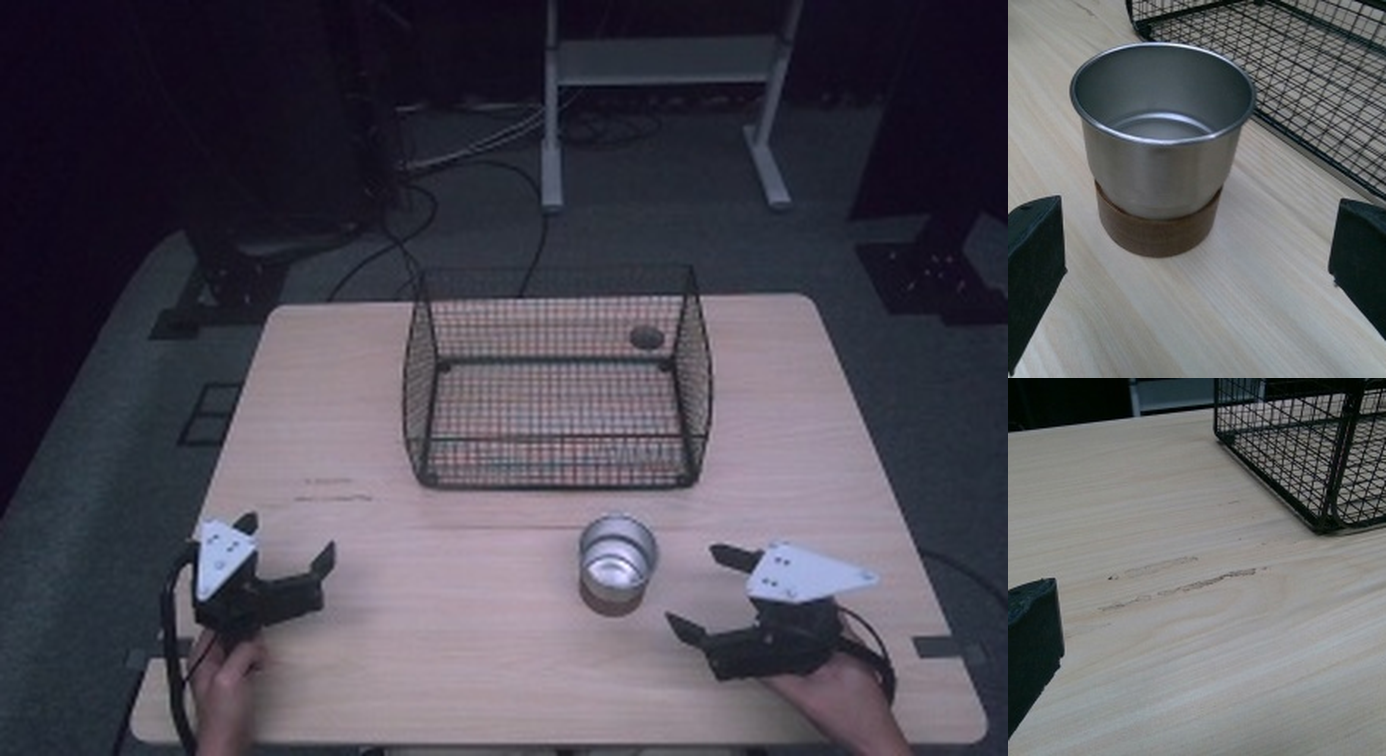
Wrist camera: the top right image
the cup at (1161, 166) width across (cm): 6.4
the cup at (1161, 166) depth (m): 0.128
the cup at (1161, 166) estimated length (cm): 10.4
